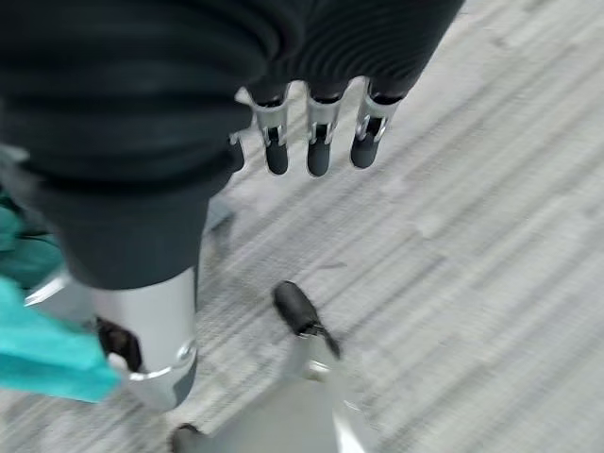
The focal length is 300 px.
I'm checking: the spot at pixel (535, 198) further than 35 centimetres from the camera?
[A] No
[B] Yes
[B] Yes
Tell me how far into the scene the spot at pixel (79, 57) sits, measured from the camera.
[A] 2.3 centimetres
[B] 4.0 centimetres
[B] 4.0 centimetres
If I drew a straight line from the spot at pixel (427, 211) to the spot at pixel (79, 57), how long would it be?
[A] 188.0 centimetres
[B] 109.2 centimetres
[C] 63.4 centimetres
[C] 63.4 centimetres
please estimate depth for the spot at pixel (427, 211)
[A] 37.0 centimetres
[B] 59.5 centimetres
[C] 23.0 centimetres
[B] 59.5 centimetres
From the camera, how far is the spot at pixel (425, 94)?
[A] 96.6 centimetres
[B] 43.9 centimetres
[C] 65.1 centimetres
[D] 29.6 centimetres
[C] 65.1 centimetres
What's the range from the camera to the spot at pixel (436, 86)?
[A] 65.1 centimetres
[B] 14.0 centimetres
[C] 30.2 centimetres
[A] 65.1 centimetres
